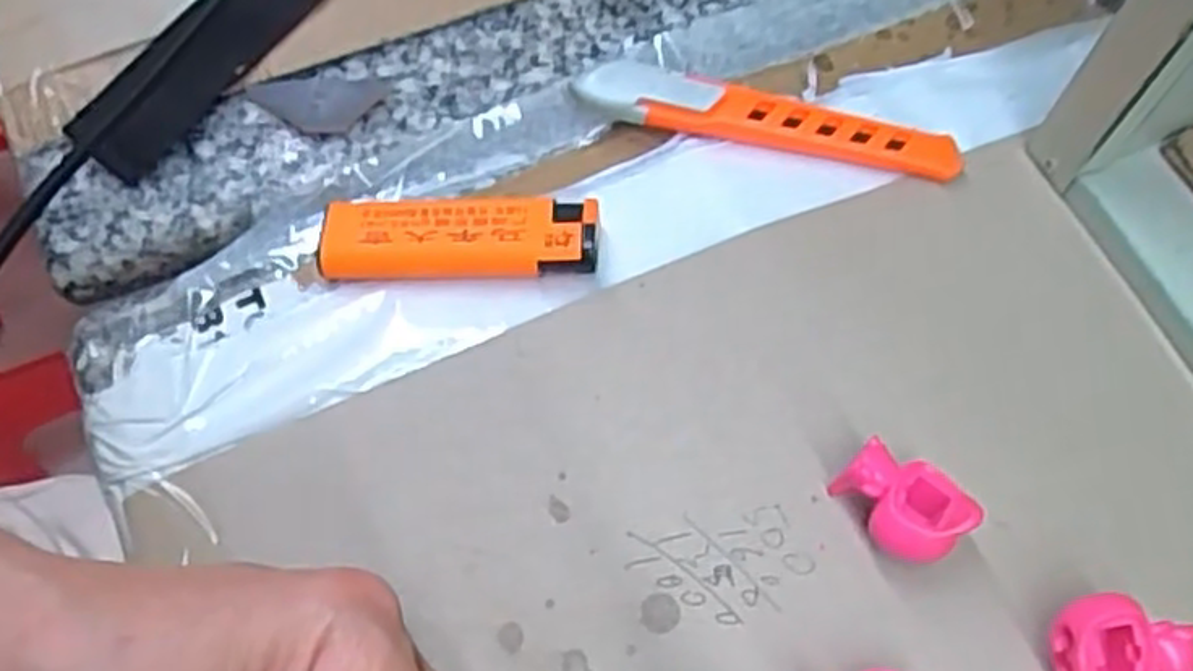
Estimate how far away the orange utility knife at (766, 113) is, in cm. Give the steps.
Opposite edges: (575, 80), (962, 163)
Physical size parallel to the image plane ≈ 12.3 cm
Apparent size = √((962 − 575)² + (163 − 80)²) = 396 px
Focal length ≈ 1060 px
Distance from the camera = focal length × physical size / apparent size = 1060 × 12.3 / 396 = 32.9 cm
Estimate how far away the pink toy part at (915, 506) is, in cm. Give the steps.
Opposite edges: (853, 457), (954, 547)
Physical size parallel to the image plane ≈ 3.5 cm
Apparent size = √((954 − 853)² + (547 − 457)²) = 135 px
Distance from the camera = focal length × physical size / apparent size = 1060 × 3.5 / 135 = 27.5 cm
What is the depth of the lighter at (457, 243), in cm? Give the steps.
Opposite edges: (319, 241), (597, 236)
Physical size parallel to the image plane ≈ 8.1 cm
Apparent size = √((597 − 319)² + (241 − 236)²) = 278 px
Distance from the camera = focal length × physical size / apparent size = 1060 × 8.1 / 278 = 30.9 cm
